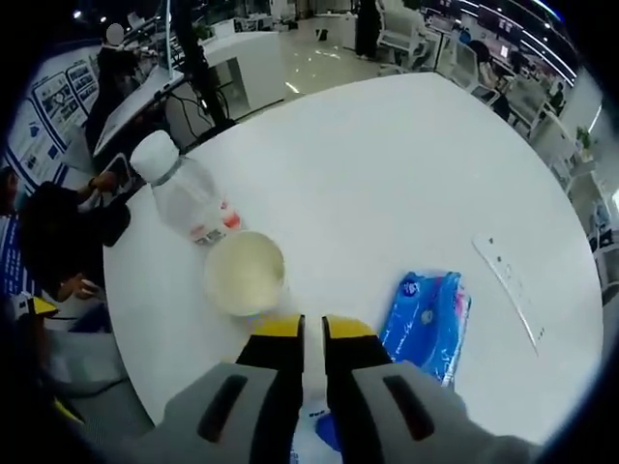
Along the camera's viewing axis, point (311, 240) is 249 mm out.
The actual distance between point (220, 128) and point (240, 97) is close to 1579 mm.
The Euclidean distance from point (486, 275) to point (204, 233) measures 346 mm.
